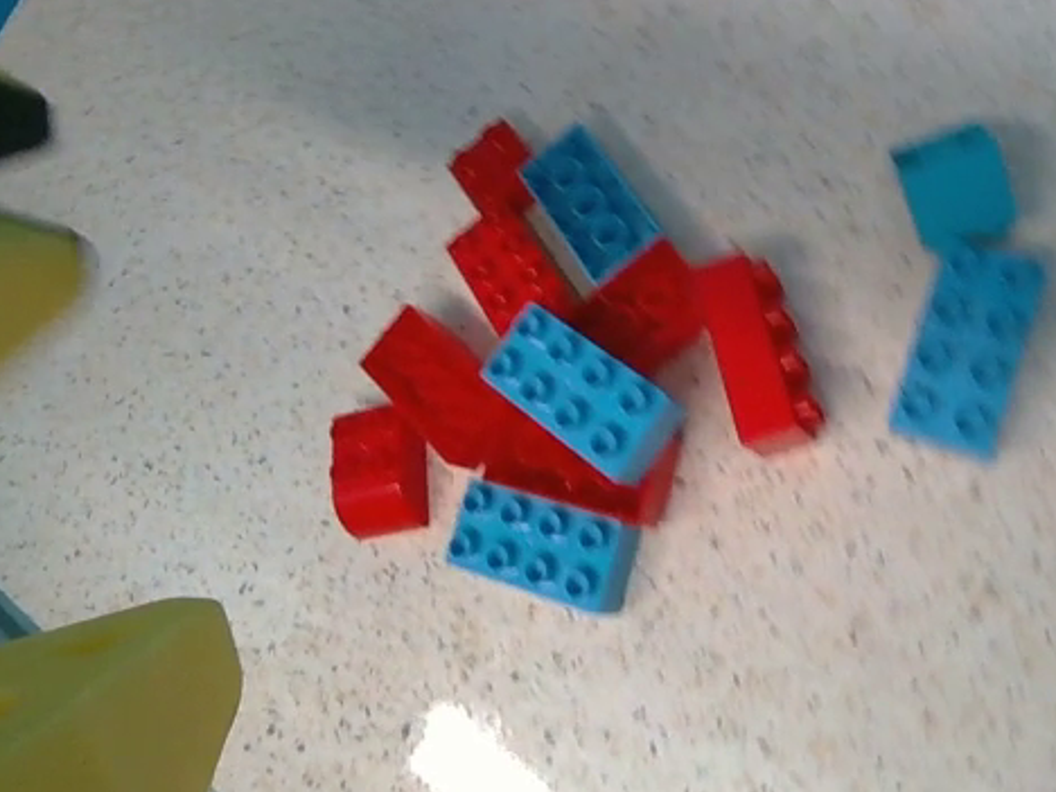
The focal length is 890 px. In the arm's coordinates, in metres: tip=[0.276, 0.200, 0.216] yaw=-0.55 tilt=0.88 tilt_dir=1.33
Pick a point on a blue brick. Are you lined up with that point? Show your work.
Blue brick: pixel (953, 396)
Going straight down, the gripper lands at: (896, 643)
Gap right in the picture ≈ 0.026 m
Gap up in the picture ≈ 0.071 m
Picture right, in the arm's axes = (cos(yaw), sin(yaw)) = (cos(-0.55), sin(-0.55)) = (0.853, -0.523)
Picture up, in the arm's axes = (-sin(yaw), cos(yaw)) = (0.523, 0.853)
Move = gap right × picture right + gap up × picture up = 0.026 × (0.853, -0.523) + 0.071 × (0.523, 0.853) = (0.059, 0.047) m
Target = tip + move = (0.276, 0.200) + (0.059, 0.047) = (0.335, 0.247) m
Distance to move = √(0.059² + 0.047²) = 0.075 m
Lined up (within 0.02 m)? 0.075 ≥ 0.02, so no
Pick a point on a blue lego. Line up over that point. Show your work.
Blue lego: pixel (587, 396)
Going straight down, the gripper lands at: (896, 643)
Gap right in the picture ≈ -0.086 m
Gap up in the picture ≈ 0.077 m
Picture right, in the arm's axes = (cos(yaw), sin(yaw)) = (cos(-0.55), sin(-0.55)) = (0.853, -0.523)
Picture up, in the arm's axes = (-sin(yaw), cos(yaw)) = (0.523, 0.853)
Move = gap right × picture right + gap up × picture up = -0.086 × (0.853, -0.523) + 0.077 × (0.523, 0.853) = (-0.033, 0.111) m
Target = tip + move = (0.276, 0.200) + (-0.033, 0.111) = (0.243, 0.311) m
Distance to move = √((-0.033)² + 0.111²) = 0.116 m
Lined up before the move (within 0.02 m)? 0.116 ≥ 0.02, so no
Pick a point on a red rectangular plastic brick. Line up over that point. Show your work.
Red rectangular plastic brick: pixel (777, 411)
Going straight down, the gripper lands at: (896, 643)
Gap right in the picture ≈ -0.027 m
Gap up in the picture ≈ 0.068 m
Picture right, in the arm's axes = (cos(yaw), sin(yaw)) = (cos(-0.55), sin(-0.55)) = (0.853, -0.523)
Picture up, in the arm's axes = (-sin(yaw), cos(yaw)) = (0.523, 0.853)
Move = gap right × picture right + gap up × picture up = -0.027 × (0.853, -0.523) + 0.068 × (0.523, 0.853) = (0.013, 0.072) m
Target = tip + move = (0.276, 0.200) + (0.013, 0.072) = (0.289, 0.272) m
Distance to move = √(0.013² + 0.072²) = 0.073 m
Lined up before the move (within 0.02 m)? 0.073 ≥ 0.02, so no
